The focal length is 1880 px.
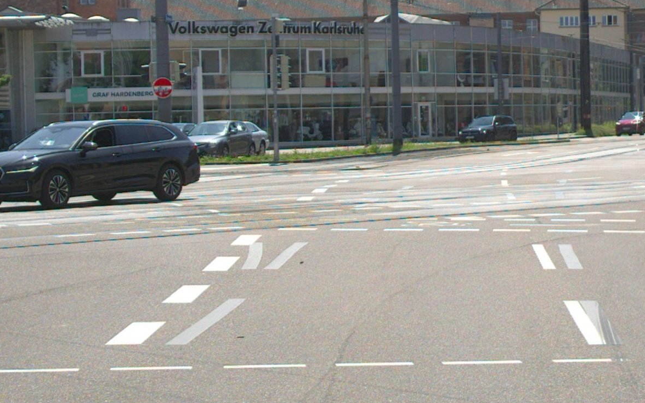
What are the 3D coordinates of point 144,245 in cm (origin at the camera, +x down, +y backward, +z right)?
(50, -2193, -206)

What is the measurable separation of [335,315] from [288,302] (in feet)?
3.77

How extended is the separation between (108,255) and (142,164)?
12769 mm

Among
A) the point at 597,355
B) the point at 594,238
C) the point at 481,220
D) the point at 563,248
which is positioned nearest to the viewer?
the point at 597,355

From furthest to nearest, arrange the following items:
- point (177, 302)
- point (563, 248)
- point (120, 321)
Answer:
point (563, 248) → point (177, 302) → point (120, 321)

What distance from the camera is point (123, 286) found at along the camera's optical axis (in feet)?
57.5

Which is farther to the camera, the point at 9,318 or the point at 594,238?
the point at 594,238

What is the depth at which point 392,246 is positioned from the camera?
21.6 meters

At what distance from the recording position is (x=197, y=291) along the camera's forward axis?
17.0 meters

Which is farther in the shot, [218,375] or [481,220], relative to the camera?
[481,220]

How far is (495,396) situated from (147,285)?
24.3ft

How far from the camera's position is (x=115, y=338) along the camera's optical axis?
13599mm

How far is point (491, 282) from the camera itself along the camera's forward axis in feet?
57.9

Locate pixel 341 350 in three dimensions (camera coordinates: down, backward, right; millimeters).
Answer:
(1008, -12823, 129)

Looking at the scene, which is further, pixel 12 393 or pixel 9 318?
pixel 9 318

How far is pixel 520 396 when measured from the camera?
10498mm

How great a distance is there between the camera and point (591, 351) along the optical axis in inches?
503

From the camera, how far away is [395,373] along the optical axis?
11556 mm

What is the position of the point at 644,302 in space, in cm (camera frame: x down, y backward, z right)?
(85, -1587, 273)

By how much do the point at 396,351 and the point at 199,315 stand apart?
2.81 meters

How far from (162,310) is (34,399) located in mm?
5022

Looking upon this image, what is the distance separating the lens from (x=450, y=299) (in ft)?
53.3

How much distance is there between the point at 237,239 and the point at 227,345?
9.58 metres
